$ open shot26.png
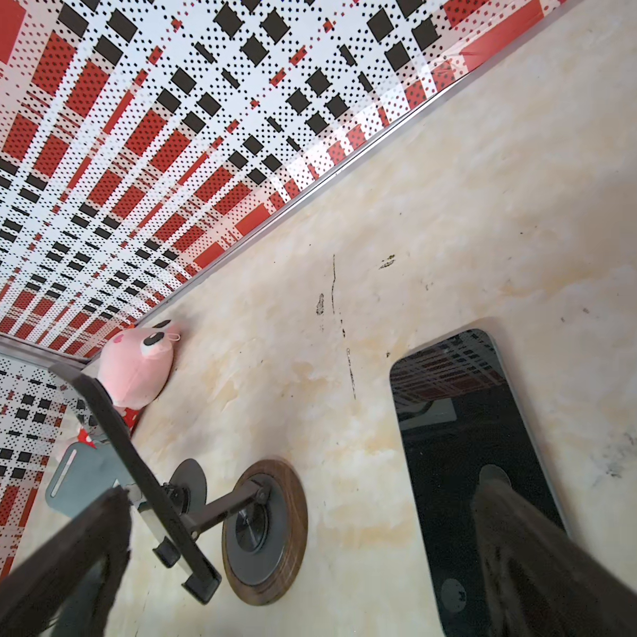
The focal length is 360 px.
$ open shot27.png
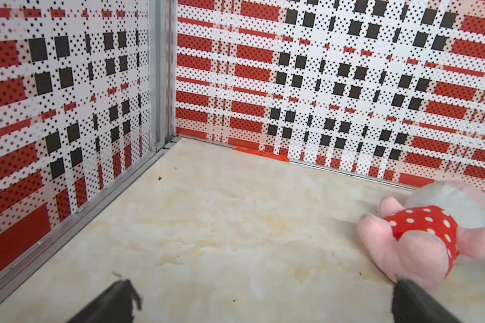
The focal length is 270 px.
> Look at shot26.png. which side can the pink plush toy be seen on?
left
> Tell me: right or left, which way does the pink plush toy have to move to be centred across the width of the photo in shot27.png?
left
